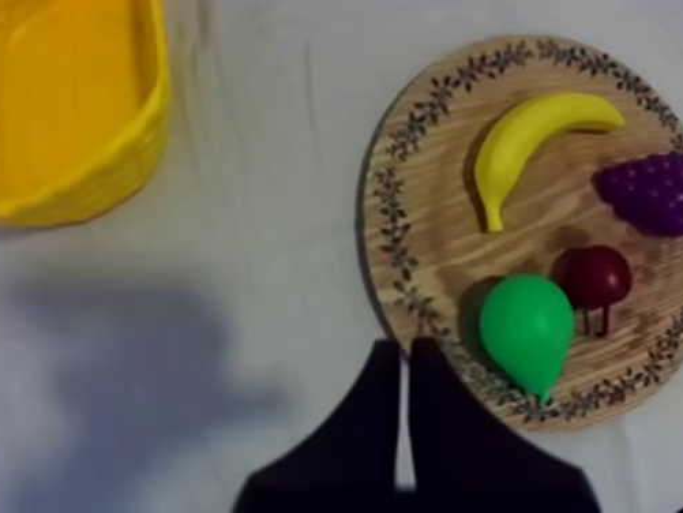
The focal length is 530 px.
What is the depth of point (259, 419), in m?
0.358
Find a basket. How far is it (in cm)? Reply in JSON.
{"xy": [47, 108], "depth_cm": 34.1}
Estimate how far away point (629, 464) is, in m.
0.402
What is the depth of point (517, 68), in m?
0.417
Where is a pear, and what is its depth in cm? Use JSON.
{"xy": [528, 333], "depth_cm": 34.3}
